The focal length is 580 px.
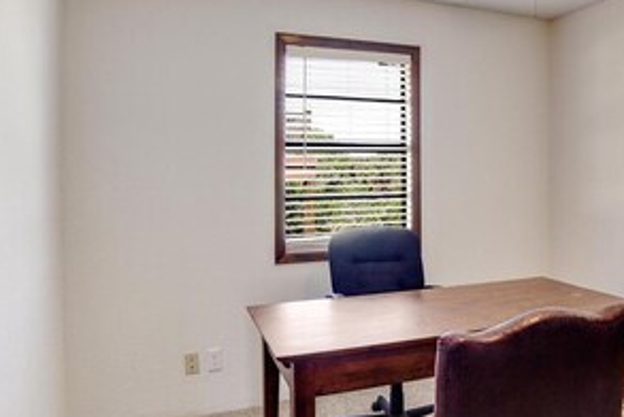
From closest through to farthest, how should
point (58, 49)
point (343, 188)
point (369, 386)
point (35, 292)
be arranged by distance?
1. point (369, 386)
2. point (35, 292)
3. point (58, 49)
4. point (343, 188)

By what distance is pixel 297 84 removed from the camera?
3.57m

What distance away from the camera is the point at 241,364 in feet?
11.6

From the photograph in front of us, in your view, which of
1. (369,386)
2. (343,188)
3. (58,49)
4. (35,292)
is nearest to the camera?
(369,386)

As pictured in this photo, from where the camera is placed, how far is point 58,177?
3.20 meters

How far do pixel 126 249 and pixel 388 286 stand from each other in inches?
55.6

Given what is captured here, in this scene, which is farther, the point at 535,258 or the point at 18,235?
the point at 535,258

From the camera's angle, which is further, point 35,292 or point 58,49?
point 58,49

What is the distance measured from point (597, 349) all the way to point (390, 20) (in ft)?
9.38

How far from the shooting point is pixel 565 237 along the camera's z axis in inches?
153

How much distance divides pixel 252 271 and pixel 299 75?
1.19 meters

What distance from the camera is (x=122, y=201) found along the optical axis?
339cm

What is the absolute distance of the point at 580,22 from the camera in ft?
12.1

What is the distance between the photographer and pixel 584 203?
3.69m

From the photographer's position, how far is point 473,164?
3.90m

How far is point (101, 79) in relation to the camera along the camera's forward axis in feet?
10.9

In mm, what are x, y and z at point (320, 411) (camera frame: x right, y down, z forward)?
(82, 1137, 3411)

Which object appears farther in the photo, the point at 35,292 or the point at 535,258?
the point at 535,258

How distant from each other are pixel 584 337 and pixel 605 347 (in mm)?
84

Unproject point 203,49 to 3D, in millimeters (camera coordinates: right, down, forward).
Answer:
(-571, -896, 3417)

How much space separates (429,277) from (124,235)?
184 centimetres

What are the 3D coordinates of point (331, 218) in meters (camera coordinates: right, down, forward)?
(0.15, 0.05, 3.70)

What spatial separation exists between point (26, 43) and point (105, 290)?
146 centimetres
